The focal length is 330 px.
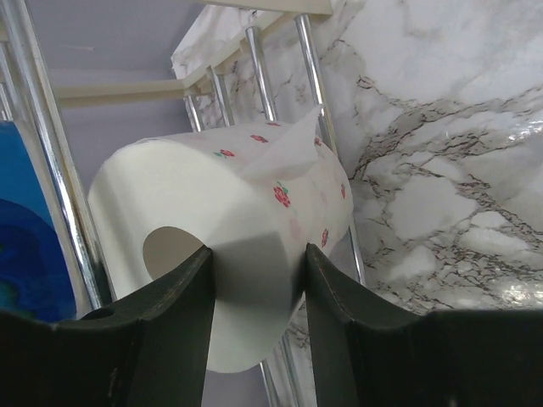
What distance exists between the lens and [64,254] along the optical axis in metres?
0.138

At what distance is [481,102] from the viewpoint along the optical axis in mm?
180

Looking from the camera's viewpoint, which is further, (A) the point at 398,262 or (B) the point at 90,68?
(B) the point at 90,68

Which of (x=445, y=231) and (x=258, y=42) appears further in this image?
(x=258, y=42)

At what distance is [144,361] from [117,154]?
0.097 metres

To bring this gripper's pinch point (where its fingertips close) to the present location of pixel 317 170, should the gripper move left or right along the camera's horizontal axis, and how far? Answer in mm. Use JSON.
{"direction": "right", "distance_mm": 30}

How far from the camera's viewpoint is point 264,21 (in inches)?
9.53

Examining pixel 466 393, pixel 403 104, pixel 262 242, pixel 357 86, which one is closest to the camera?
pixel 466 393

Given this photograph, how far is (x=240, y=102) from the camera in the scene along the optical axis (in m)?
0.336

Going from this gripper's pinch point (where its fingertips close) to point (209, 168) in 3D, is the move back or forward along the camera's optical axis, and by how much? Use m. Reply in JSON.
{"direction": "back", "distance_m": 0.029}

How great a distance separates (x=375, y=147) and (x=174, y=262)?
0.158 m

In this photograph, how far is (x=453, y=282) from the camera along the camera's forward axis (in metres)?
0.218

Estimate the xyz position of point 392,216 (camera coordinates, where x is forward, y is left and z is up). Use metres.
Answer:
(0.240, -0.086, -0.007)

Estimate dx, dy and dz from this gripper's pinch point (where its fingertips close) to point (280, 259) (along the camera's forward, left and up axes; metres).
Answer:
(-0.027, -0.009, 0.000)

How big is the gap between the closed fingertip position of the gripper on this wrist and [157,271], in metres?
0.051

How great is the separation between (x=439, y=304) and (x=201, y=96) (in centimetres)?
30.2

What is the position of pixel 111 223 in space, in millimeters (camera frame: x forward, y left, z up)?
(148, 73, -7)

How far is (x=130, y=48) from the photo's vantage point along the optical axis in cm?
38.6

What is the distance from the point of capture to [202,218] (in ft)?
0.419

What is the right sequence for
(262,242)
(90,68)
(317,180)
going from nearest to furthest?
(262,242)
(317,180)
(90,68)

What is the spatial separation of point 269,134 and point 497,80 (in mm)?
123

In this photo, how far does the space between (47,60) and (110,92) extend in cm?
13.4

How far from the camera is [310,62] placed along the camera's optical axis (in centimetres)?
23.5

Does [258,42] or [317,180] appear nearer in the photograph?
[317,180]

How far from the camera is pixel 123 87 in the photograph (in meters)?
0.307

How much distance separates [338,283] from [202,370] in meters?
0.054

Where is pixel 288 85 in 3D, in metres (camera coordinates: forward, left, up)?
(0.283, -0.012, 0.104)
